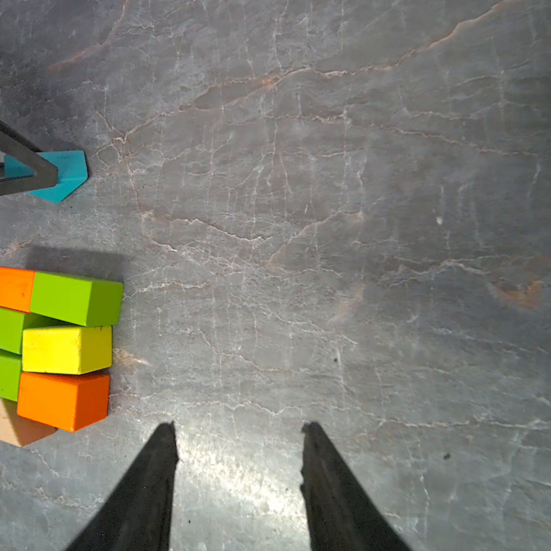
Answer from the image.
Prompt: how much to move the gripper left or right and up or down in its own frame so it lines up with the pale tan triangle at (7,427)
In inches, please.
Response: left by 6.8 inches; down by 4.5 inches

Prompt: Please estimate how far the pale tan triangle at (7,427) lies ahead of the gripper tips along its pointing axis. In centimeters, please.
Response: 9.3 centimeters

